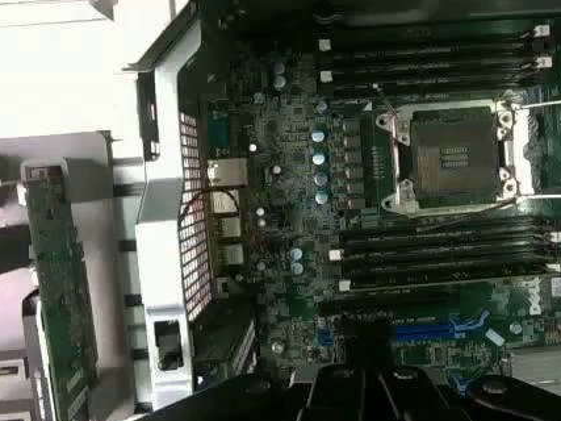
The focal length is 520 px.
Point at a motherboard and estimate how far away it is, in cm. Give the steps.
Location: (446, 183)
Opposite edges: (426, 26), (440, 373)
Size in the image = √((440 − 426)² + (373 − 26)²) = 347 px
True size ≈ 23.9 cm
Depth = focal length × true size / size in the image = 520 × 23.9 / 347 = 35.8 cm
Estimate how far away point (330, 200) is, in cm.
35.4
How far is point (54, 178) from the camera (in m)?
0.317
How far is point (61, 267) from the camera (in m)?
0.314
